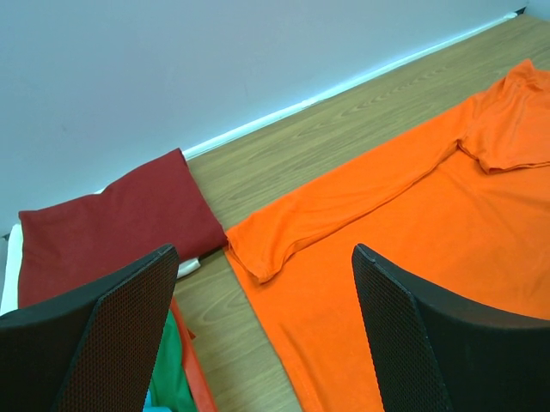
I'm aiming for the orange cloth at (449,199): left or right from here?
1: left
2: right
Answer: 2
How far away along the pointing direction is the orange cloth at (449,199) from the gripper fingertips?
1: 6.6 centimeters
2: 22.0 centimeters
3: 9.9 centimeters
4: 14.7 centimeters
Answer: 2
